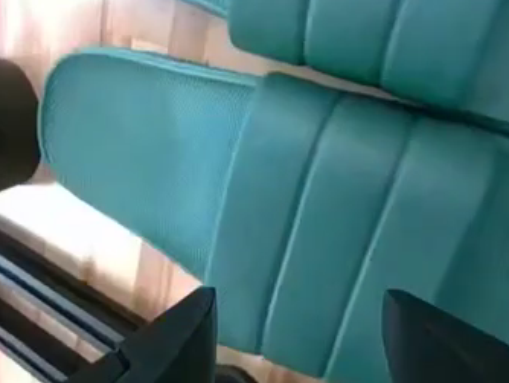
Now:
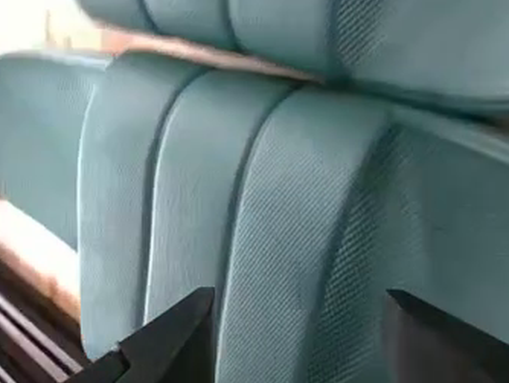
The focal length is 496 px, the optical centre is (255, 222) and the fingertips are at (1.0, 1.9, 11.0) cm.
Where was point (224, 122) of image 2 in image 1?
[374, 146]
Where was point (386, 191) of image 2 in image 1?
[490, 206]
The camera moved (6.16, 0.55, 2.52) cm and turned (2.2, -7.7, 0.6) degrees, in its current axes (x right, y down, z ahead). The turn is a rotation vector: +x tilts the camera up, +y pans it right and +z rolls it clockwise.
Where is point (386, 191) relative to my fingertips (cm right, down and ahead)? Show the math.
In image 1: (490, 206)
Lens distortion: small
With the camera's turn undone = (490, 206) rotated by (-2.2, 7.7, -0.6) degrees = (577, 222)
Disparity in x = 577 - 386 = 191 px
Pixels from centre = 577 - 255 = 322 px
Depth = (focal length * move right - pixels from centre * move ahead) / disparity = (496 * 6.16 - 322 * 2.52) / 191 = (3055.36 - 811.44) / 191 = 2243.92 / 191 = 11.7 cm
Right of the camera = (x - centre x) * depth / focal length = (386 - 255) * 11.7 / 496 = 3.1 cm
Down from the camera = (y - centre y) * depth / focal length = (191 - 222) * 11.7 / 496 = -0.7 cm
From the fingertips = (right, down, depth) - fingertips = (3.1, -0.7, 11.7) - (1.0, 1.9, 11.0) = (2.1, -2.6, 0.7) cm
Would closing now pinch that exact spot? no
